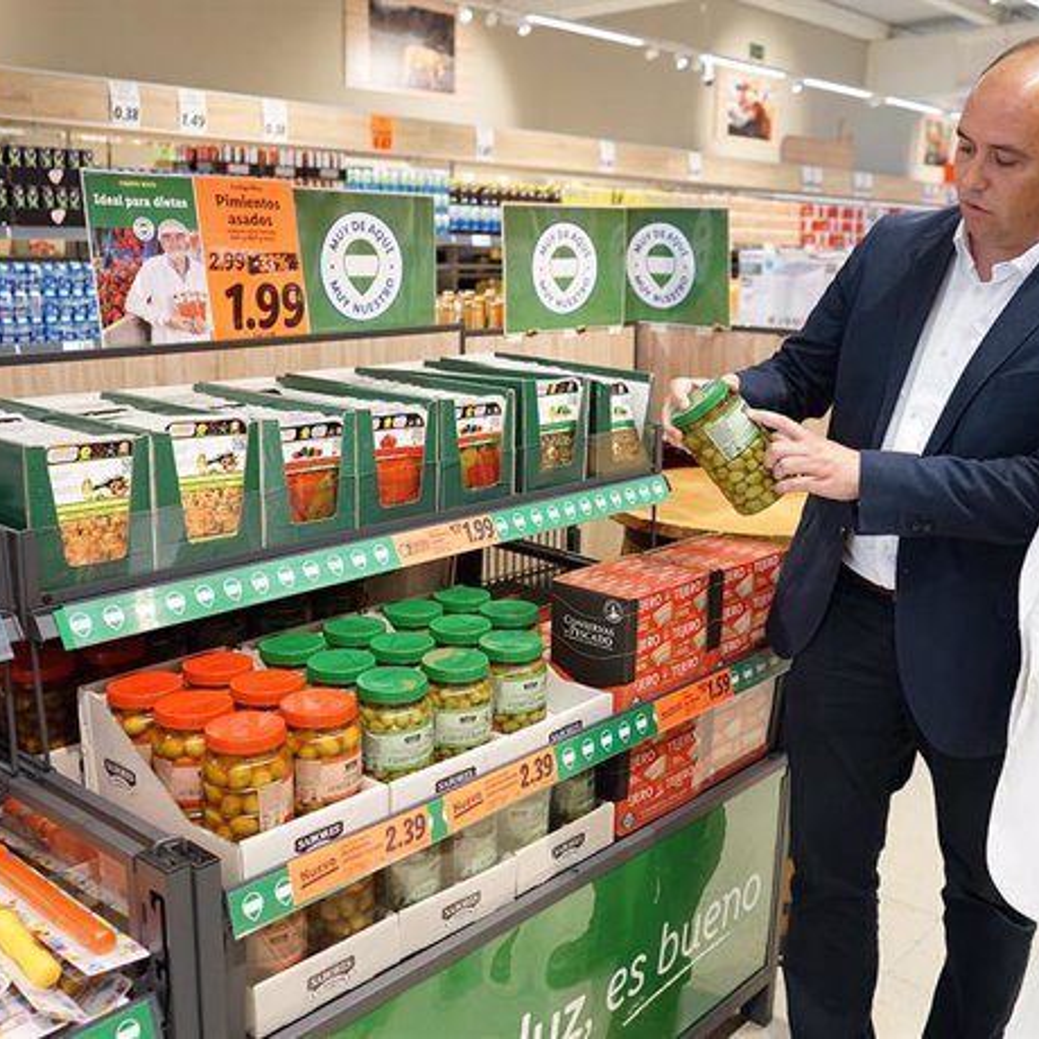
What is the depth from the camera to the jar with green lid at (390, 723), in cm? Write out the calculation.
Edge pixels: (390, 665), (402, 776)
True size parallel to the image plane ≈ 15.8 cm
Size in the image = √((402 - 390)² + (776 - 665)²) = 112 px
Focal length ≈ 1210 px
Depth = focal length · true size / size in the image = 1210 · 15.8 / 112 = 170.7 cm
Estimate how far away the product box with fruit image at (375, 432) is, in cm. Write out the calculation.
Edge pixels: (206, 386), (436, 421)
True size parallel to the image plane ≈ 35.8 cm
Size in the image = √((436 - 206)² + (421 - 386)²) = 233 px
Depth = focal length · true size / size in the image = 1210 · 35.8 / 233 = 185.9 cm
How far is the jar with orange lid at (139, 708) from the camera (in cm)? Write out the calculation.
Edge pixels: (177, 671), (139, 752)
True size parallel to the image plane ≈ 12.0 cm
Size in the image = √((177 - 139)² + (752 - 671)²) = 89 px
Depth = focal length · true size / size in the image = 1210 · 12.0 / 89 = 163.1 cm
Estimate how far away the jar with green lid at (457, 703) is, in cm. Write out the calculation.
Edge pixels: (447, 648), (461, 753)
True size parallel to the image plane ≈ 15.9 cm
Size in the image = √((461 - 447)² + (753 - 648)²) = 106 px
Depth = focal length · true size / size in the image = 1210 · 15.9 / 106 = 181.5 cm
